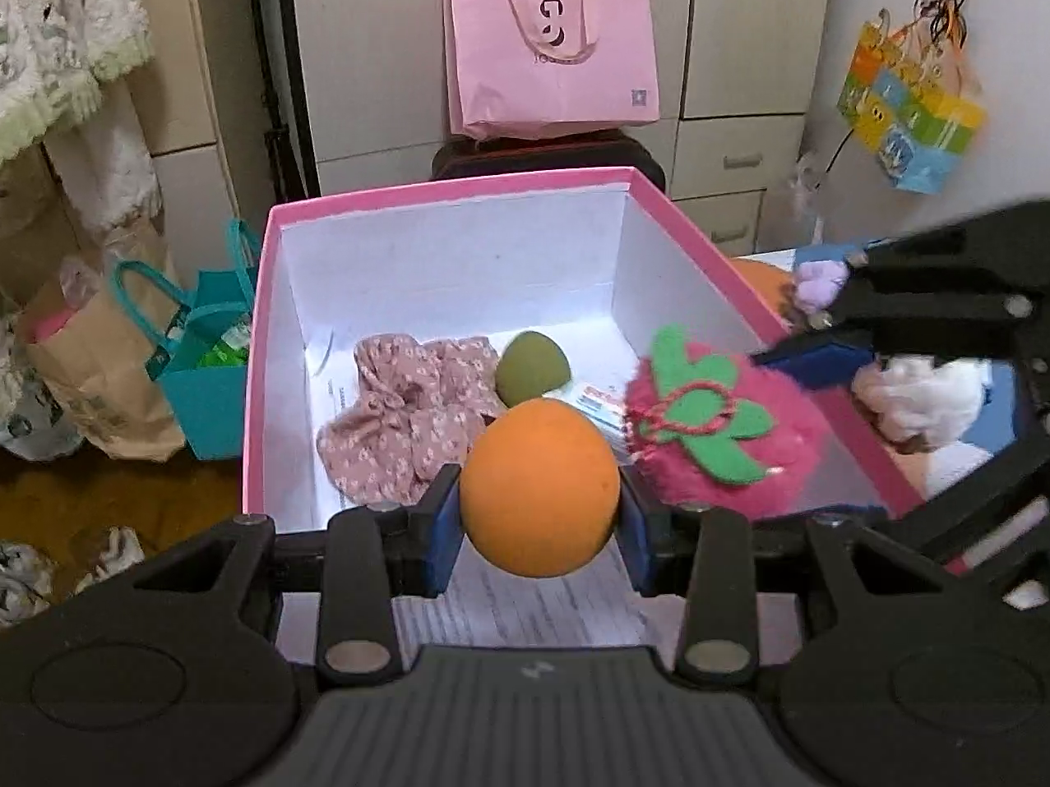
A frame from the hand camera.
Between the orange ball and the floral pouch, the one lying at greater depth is the floral pouch.
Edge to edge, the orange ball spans 0.04 m.
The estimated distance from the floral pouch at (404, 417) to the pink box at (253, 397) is 0.10 m.
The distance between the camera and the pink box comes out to 0.20 m.
